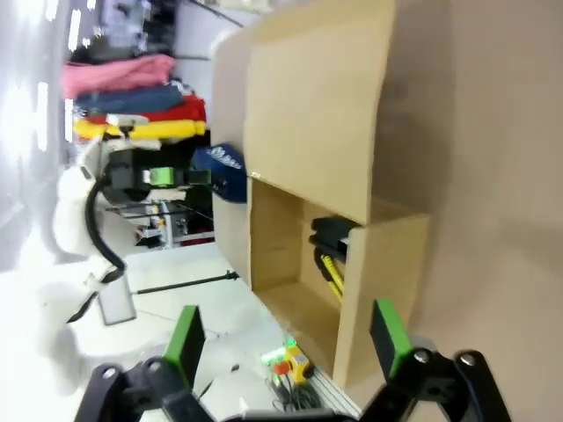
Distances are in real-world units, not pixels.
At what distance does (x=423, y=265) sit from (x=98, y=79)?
6.212ft

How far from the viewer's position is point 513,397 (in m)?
0.197

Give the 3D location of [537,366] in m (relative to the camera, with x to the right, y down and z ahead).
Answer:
(0.210, 0.122, 0.179)

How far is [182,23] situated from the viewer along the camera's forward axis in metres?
4.722

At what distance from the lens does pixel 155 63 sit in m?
1.620

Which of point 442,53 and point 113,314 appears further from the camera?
point 113,314

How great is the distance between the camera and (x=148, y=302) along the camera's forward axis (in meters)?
1.052

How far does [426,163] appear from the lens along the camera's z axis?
0.909 ft

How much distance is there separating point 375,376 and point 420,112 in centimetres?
32.4

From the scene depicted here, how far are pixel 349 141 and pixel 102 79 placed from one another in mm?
1819

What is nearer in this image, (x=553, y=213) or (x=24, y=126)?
(x=553, y=213)

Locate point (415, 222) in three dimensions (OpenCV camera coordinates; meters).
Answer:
(0.119, 0.005, 0.268)

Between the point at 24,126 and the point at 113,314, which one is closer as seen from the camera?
the point at 113,314

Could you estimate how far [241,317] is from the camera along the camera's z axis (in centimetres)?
120.3

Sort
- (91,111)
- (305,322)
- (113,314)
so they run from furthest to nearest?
(91,111)
(113,314)
(305,322)

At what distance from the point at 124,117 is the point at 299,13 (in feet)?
1.078

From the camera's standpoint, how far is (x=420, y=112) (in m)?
0.272

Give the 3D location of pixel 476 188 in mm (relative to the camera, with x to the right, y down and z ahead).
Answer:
(162, -24, 232)

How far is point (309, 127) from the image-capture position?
11.59 inches

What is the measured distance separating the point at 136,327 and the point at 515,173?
3.773 feet

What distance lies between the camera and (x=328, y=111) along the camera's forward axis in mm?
266

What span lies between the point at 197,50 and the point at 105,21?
135.58 inches

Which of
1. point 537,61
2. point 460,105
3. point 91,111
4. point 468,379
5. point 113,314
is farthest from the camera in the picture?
point 91,111
